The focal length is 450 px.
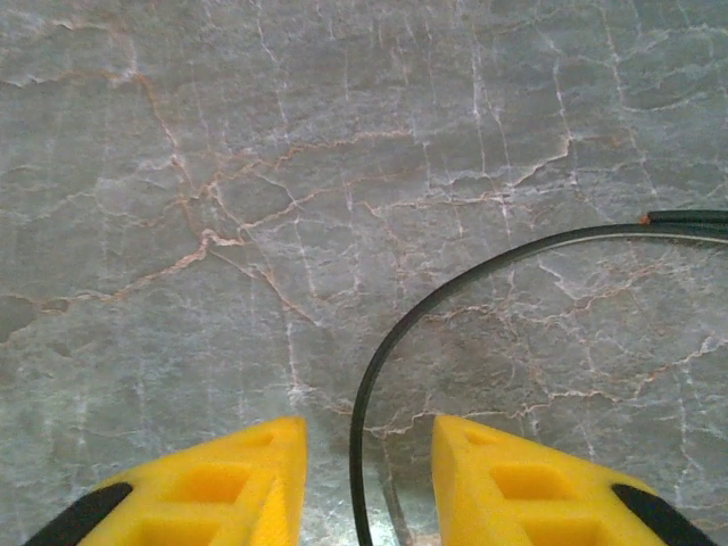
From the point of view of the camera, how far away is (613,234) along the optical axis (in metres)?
0.110

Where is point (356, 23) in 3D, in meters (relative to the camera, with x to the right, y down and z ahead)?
(-0.004, -0.073, 0.132)

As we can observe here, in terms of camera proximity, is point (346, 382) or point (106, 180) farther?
point (106, 180)

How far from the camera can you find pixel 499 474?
70 millimetres

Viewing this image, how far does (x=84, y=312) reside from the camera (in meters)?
0.143

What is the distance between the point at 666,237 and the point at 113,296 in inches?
6.24

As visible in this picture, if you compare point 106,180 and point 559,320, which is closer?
point 559,320

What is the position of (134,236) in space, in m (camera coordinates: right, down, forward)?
(-0.075, -0.011, 0.141)

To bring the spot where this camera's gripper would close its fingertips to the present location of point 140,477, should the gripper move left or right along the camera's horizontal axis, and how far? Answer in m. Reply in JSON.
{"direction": "left", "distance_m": 0.034}

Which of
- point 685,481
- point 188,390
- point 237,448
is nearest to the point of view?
point 237,448

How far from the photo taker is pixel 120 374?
13.8 cm

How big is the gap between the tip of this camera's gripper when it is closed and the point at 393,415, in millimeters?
26

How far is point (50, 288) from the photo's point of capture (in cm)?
14.7

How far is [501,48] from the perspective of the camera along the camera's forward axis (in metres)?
0.121

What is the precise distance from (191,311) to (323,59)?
0.086 metres

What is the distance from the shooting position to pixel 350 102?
0.130 meters

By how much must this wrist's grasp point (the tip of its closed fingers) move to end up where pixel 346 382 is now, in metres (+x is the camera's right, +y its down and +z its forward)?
(-0.006, -0.004, 0.028)

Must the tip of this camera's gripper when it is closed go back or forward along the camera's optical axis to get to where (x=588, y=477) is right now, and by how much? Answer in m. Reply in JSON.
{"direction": "back", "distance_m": 0.028}

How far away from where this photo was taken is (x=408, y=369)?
0.118 meters

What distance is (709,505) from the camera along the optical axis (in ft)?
0.329

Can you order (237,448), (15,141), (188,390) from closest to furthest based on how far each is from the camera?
1. (237,448)
2. (188,390)
3. (15,141)

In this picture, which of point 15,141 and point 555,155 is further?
point 15,141

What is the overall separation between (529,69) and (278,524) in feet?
0.396

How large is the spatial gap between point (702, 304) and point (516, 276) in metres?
0.043

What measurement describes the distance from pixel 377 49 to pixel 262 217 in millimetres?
60

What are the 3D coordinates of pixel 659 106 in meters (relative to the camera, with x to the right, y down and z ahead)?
(0.073, -0.041, 0.111)

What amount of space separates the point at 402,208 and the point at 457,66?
0.043m
